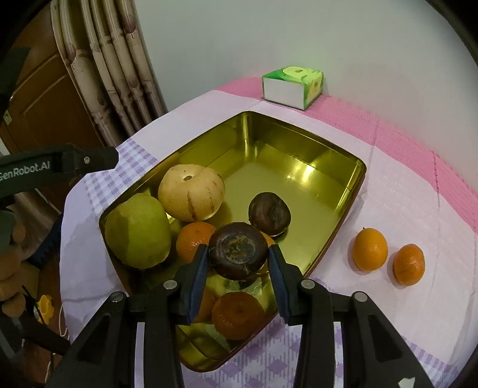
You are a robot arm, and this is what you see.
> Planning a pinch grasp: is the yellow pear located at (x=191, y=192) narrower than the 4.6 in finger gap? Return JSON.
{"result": true}
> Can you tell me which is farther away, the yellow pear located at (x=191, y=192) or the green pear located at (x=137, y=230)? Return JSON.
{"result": "yellow pear"}
